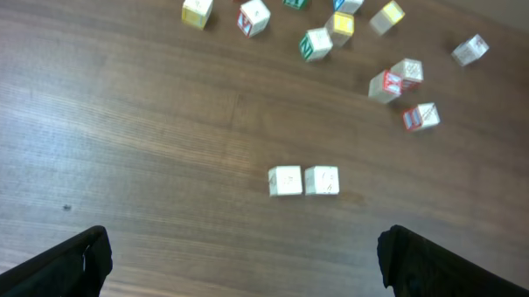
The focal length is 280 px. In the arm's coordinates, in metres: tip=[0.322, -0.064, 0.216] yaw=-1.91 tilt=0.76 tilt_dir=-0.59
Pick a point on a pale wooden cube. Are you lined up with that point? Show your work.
Pale wooden cube: pixel (322, 175)
Going straight down, the gripper lands at: (198, 226)
Gap right in the image ≈ 0.135 m
Gap up in the image ≈ 0.058 m
Image right, in the arm's axes = (cos(yaw), sin(yaw)) = (cos(-1.91), sin(-1.91)) = (-0.333, -0.943)
Image up, in the arm's axes = (-sin(yaw), cos(yaw)) = (0.943, -0.333)
Move = gap right × image right + gap up × image up = 0.135 × (-0.333, -0.943) + 0.058 × (0.943, -0.333) = (0.010, -0.147) m
Goal = tip + move = (0.322, -0.064) + (0.010, -0.147) = (0.332, -0.211) m
Length of the move = √(0.010² + (-0.147)²) = 0.147 m
Lined up (within 0.02 m)? 0.147 ≥ 0.02, so no
